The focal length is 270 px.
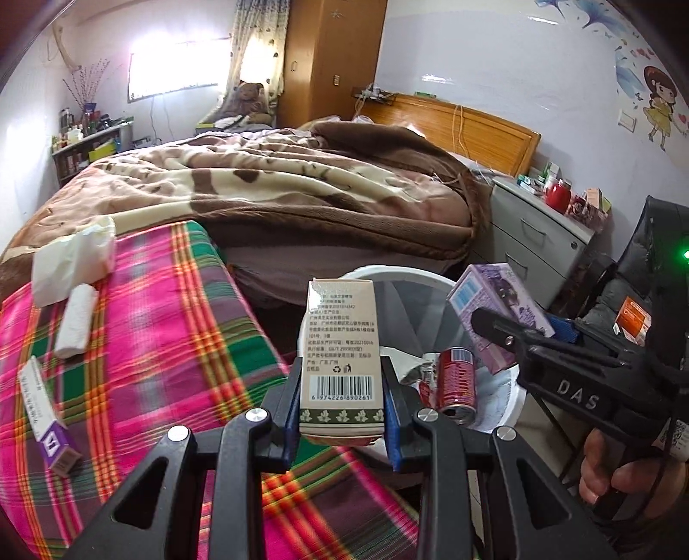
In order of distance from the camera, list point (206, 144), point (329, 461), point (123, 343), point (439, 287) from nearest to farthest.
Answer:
1. point (329, 461)
2. point (123, 343)
3. point (439, 287)
4. point (206, 144)

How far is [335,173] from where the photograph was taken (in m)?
0.68

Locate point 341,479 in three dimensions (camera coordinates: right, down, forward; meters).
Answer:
(0.000, 0.122, 0.149)

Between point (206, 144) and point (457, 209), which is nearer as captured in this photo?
point (457, 209)

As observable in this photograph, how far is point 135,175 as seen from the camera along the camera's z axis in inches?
26.98

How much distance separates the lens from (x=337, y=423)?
8.4 centimetres

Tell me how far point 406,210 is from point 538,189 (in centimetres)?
52.0

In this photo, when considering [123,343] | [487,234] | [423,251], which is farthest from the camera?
[487,234]

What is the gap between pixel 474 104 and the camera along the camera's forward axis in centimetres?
105.2

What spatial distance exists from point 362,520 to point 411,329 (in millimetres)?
283

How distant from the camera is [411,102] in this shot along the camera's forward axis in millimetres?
1310

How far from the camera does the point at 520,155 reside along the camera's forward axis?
86.8cm

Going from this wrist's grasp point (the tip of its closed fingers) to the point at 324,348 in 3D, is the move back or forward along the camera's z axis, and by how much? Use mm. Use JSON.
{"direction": "back", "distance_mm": 30}

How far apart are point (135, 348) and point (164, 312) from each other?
5.2 cm

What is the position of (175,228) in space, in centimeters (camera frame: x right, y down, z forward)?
(-25.7, -10.8, 34.6)

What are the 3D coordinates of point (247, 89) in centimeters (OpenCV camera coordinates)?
(-82.6, -184.7, 171.2)

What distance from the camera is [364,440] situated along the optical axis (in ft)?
0.29

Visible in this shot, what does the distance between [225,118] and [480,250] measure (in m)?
2.25

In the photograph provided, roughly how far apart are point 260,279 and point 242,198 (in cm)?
23.5

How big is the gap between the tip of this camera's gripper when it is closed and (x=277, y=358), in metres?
0.11

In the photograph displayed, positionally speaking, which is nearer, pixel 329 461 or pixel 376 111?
pixel 329 461

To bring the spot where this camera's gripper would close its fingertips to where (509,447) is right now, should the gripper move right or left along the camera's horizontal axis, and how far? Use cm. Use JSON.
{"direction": "right", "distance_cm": 4.8}

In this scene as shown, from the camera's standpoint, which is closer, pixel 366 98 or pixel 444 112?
pixel 444 112

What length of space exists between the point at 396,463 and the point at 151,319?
262mm

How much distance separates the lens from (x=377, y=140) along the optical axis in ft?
3.18

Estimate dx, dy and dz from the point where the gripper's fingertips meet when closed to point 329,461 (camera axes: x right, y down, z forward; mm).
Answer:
(-8, 78, 28)

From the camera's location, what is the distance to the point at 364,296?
11.5 cm
